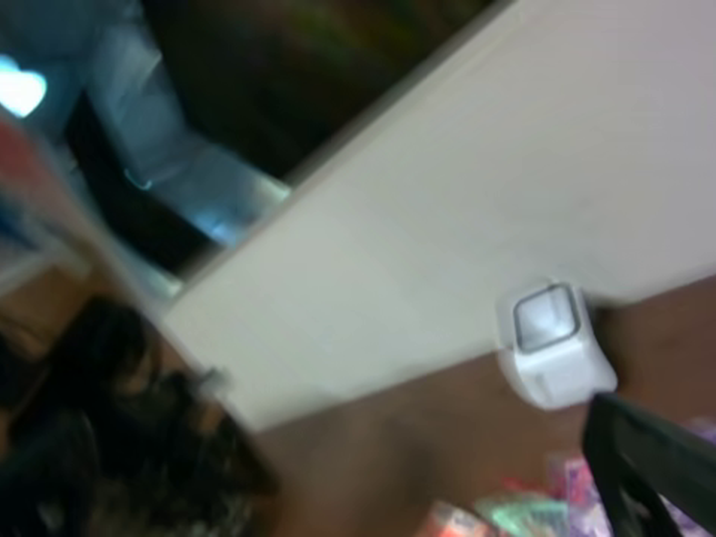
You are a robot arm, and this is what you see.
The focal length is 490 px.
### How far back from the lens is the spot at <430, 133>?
61.6 centimeters from the camera.

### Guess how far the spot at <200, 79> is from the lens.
78.1 centimeters, roughly.

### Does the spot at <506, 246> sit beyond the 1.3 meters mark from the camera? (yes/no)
no

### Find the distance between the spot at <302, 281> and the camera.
83.7 centimeters or so.

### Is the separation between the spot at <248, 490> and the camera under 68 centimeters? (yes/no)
yes

